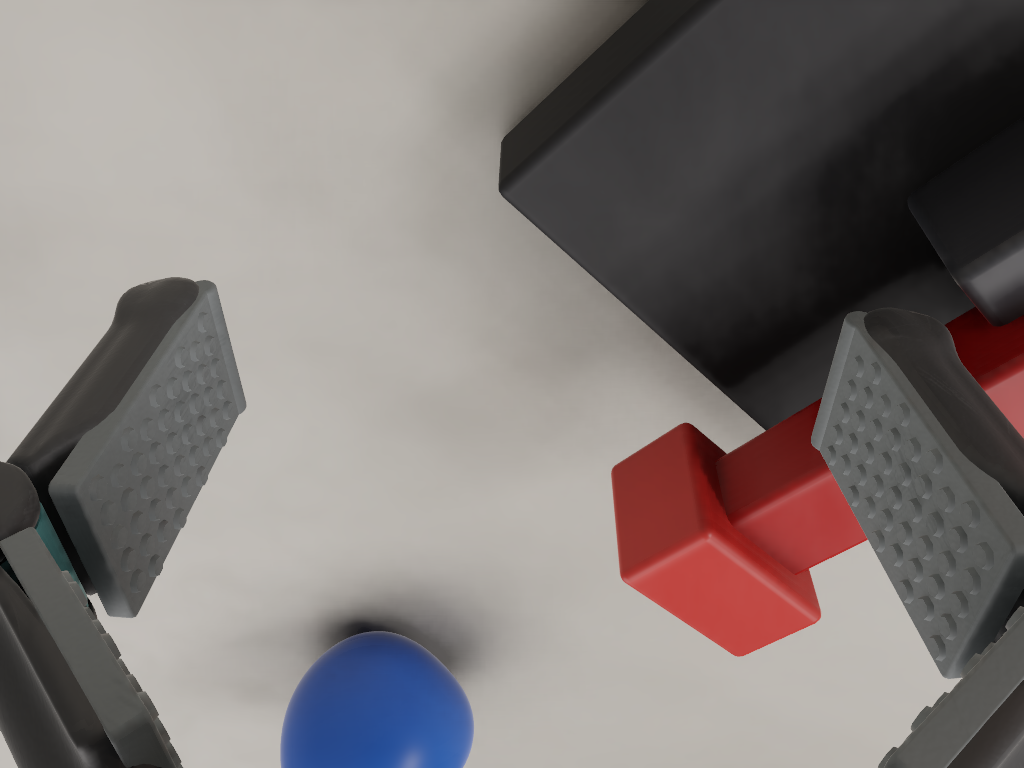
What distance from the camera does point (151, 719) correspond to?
0.251 ft

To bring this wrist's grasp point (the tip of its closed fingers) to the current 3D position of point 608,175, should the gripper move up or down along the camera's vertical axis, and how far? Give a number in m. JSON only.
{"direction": "up", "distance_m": 0.029}

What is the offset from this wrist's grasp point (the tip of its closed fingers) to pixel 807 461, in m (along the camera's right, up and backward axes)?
(0.045, -0.018, -0.010)

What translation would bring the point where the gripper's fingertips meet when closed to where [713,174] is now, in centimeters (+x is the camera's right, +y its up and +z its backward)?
(2.9, 3.0, -0.8)

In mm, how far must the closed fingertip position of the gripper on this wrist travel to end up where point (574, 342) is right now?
58

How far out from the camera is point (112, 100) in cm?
15.9

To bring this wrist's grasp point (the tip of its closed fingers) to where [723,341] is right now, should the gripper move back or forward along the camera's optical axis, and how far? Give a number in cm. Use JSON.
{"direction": "forward", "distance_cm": 3.1}

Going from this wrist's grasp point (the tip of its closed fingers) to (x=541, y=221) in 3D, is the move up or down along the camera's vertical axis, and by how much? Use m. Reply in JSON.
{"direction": "up", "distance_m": 0.023}

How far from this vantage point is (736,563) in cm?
14.9

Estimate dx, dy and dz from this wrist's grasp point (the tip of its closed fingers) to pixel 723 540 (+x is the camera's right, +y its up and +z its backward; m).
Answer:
(0.031, -0.031, -0.010)

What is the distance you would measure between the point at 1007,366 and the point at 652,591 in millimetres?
67

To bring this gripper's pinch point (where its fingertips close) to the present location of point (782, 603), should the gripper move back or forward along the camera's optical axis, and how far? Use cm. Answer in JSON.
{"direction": "forward", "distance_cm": 2.0}

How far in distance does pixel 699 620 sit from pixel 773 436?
3.6 centimetres

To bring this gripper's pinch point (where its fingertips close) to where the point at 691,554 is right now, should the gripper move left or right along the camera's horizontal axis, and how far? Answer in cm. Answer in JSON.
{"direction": "right", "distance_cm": 2.6}

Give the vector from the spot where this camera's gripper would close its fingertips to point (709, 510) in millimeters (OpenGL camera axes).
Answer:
(29, -26, -12)

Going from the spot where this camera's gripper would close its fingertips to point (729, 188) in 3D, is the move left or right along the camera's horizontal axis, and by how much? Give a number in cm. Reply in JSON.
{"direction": "right", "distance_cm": 3.2}

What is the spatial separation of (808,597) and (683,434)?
37mm

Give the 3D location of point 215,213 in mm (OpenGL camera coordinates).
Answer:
(-59, 34, -174)

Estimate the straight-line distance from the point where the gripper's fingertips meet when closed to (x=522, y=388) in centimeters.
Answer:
6.7

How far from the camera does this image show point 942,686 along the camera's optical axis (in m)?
0.284
